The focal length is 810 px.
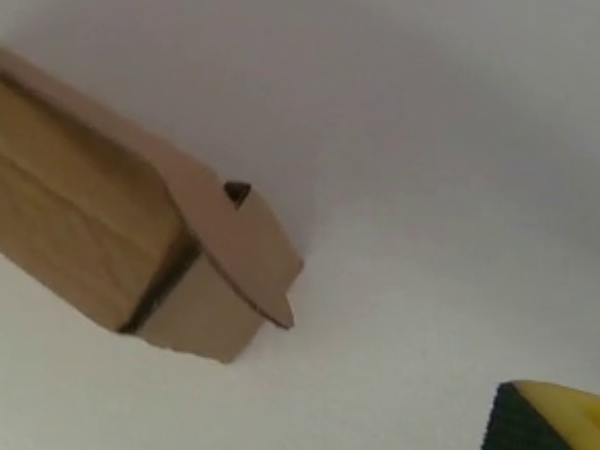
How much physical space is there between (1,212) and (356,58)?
0.16m

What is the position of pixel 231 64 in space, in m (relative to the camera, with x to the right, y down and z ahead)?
(-0.025, -0.059, 0.290)

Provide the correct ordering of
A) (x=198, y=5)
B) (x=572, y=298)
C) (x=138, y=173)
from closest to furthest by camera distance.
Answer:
(x=138, y=173) < (x=572, y=298) < (x=198, y=5)

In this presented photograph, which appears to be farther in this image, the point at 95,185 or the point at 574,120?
the point at 574,120

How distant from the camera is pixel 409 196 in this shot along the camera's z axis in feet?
0.89

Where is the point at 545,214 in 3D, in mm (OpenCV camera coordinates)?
(75, -4, 265)

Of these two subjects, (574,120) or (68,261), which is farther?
(574,120)

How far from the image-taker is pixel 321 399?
10.35 inches

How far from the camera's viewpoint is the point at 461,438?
256mm

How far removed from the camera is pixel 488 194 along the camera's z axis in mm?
269

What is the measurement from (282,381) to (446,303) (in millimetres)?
57

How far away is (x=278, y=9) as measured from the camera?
292mm

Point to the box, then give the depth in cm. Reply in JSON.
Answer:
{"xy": [56, 183], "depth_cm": 16.0}

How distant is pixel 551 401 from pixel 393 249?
0.587 feet

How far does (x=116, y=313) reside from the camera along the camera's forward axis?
16.1 centimetres

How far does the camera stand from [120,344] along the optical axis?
0.27m

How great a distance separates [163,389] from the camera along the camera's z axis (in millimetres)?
269

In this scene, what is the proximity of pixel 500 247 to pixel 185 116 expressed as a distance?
0.12m
